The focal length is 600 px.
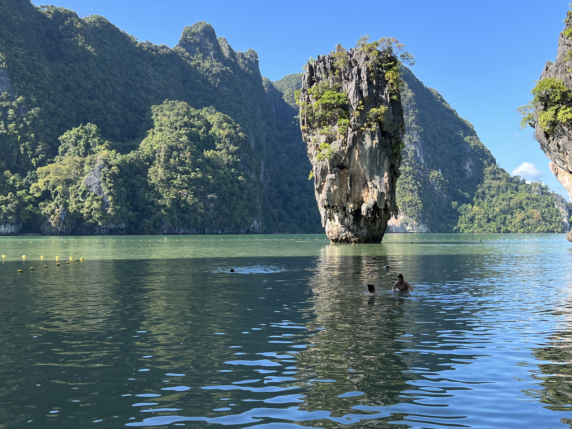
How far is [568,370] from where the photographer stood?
1104 centimetres

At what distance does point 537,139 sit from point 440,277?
40249 millimetres

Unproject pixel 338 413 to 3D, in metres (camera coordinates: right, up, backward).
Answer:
(0.77, -2.93, -8.74)

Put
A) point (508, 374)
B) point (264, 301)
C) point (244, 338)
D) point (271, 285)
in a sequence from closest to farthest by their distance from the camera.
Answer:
point (508, 374)
point (244, 338)
point (264, 301)
point (271, 285)

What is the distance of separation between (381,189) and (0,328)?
58.2 metres

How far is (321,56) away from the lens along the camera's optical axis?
77.3 meters

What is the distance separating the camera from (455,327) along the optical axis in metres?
16.1

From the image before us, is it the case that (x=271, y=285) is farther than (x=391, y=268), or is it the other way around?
(x=391, y=268)

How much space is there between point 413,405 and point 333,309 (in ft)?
34.0

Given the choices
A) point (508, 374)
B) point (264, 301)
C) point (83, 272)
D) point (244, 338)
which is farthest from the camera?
point (83, 272)

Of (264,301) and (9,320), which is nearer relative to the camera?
(9,320)

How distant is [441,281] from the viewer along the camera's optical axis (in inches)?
1126

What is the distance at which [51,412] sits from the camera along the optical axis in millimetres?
9003

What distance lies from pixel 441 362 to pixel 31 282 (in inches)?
903

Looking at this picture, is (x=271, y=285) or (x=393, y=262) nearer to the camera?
(x=271, y=285)

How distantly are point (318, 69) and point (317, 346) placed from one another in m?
67.8

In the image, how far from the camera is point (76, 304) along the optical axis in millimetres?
21127

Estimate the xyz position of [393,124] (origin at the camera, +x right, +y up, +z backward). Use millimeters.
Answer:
(13037, 10905, -72287)

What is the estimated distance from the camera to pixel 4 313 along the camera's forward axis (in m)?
19.1

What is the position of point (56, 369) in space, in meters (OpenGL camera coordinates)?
(-4.44, -3.00, -11.64)

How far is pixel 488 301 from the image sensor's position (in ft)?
69.8

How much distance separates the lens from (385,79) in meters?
71.8

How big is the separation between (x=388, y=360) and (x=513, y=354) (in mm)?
2773
